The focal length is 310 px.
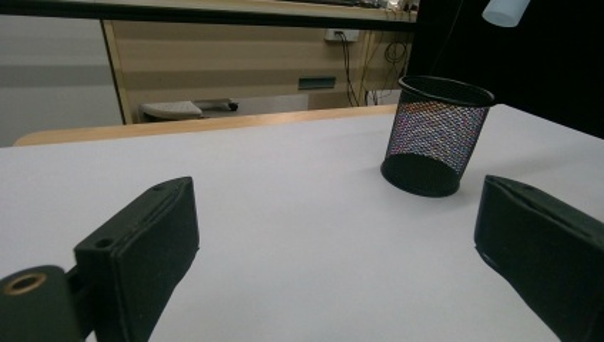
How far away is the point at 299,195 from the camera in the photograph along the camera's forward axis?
0.288 metres

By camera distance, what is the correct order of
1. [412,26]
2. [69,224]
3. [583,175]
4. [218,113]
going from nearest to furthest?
1. [69,224]
2. [583,175]
3. [412,26]
4. [218,113]

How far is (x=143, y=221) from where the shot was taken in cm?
6.8

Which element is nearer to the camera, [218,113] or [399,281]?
[399,281]

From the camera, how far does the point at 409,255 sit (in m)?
0.230

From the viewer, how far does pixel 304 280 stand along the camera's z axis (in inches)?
8.01

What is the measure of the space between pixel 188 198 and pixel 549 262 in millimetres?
91

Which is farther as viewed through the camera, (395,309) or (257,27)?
(257,27)

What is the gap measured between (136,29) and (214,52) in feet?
0.983

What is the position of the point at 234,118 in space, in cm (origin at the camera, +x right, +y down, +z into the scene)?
(-10.9, -8.3, 49.5)

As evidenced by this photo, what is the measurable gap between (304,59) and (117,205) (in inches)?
54.15

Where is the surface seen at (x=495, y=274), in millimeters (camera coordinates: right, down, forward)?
(139, 74, 221)

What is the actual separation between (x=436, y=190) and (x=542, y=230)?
0.796ft

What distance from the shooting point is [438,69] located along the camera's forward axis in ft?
4.270

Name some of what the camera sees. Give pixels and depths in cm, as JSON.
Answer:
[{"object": "cup", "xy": [436, 136], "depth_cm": 27.5}]

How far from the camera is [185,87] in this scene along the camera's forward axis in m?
1.349

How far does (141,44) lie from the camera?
46.73 inches

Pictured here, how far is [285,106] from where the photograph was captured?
215.1cm
